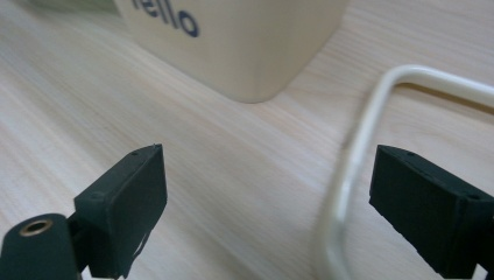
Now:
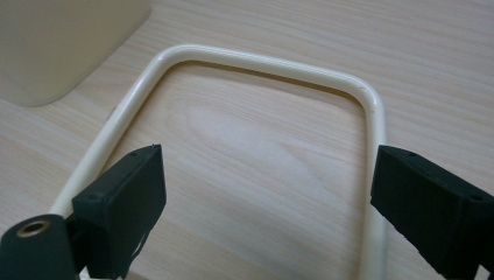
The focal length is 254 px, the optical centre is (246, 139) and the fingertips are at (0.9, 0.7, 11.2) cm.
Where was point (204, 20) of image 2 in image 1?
[403, 38]
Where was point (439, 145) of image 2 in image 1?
out of view
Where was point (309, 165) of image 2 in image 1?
out of view
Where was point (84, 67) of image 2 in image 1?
[296, 69]
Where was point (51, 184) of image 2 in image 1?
[286, 194]
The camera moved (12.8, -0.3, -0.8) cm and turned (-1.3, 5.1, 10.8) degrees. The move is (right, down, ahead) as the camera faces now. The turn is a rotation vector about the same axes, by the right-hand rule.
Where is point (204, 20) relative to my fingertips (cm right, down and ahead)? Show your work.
Same point in image 1: (403, 38)
Lens distortion: small
Without the rotation = (403, 38) rotated by (1.3, -5.1, -10.8) degrees = (354, 11)
Disparity in x = 354 - 204 = 150 px
Pixels from centre = 354 - 246 = 108 px
Depth = (focal length × move right - pixels from centre × move ahead) / disparity = (254 × 12.8 - 108 × (-0.8)) / 150 = (3251.2 - (-86.4)) / 150 = 3337.6 / 150 = 22.3 cm
Right of the camera = (x - centre x) × depth / focal length = (204 - 246) × 22.3 / 254 = -3.7 cm
Down from the camera = (y - centre y) × depth / focal length = (20 - 139) × 22.3 / 254 = -10.4 cm
Offset = (right, down, depth) - fingertips = (-3.7, -10.4, 22.3) - (0.9, 0.7, 11.2) = (-4.6, -11.1, 11.1) cm
Between the fingers? no
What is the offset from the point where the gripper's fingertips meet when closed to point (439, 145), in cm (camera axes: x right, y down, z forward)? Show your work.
Same point in image 1: out of view, so can't triangulate
Depth by eye ≈ 15.8 cm
Right of the camera ≈ 12.2 cm
Down from the camera ≈ 0.3 cm
Offset = (right, down, depth) - fingertips = (12.2, 0.3, 15.8) - (0.9, 0.7, 11.2) = (11.3, -0.4, 4.6) cm
Between the fingers? no
